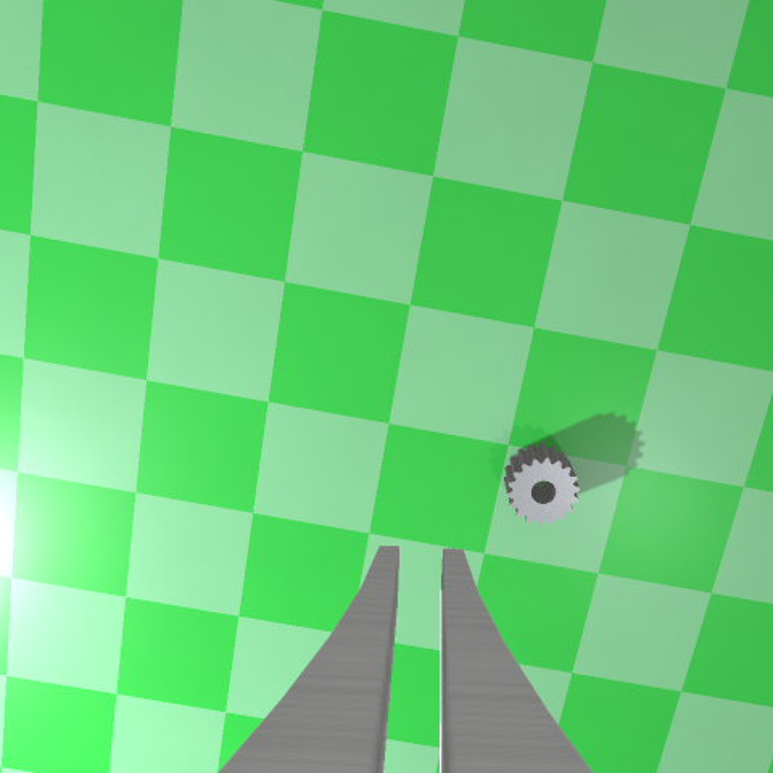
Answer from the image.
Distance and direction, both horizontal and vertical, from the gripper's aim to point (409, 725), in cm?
0.8 centimeters left and 15.7 centimeters down

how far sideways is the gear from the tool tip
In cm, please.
4.1 centimeters right

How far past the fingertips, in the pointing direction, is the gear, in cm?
15.8 centimeters

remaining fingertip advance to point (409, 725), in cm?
16.6 centimeters

